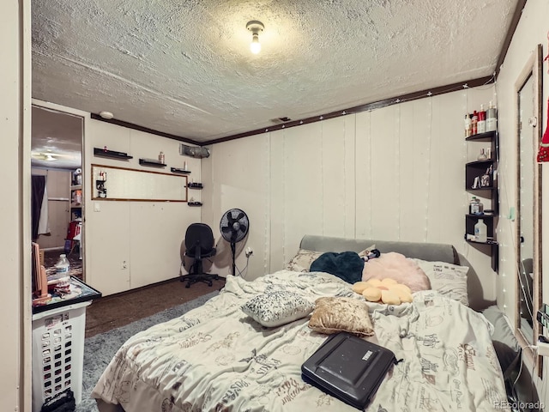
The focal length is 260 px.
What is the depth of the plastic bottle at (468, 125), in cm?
233.0
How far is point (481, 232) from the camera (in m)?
2.309
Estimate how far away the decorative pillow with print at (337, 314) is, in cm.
145.7
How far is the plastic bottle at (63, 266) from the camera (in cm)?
166.7
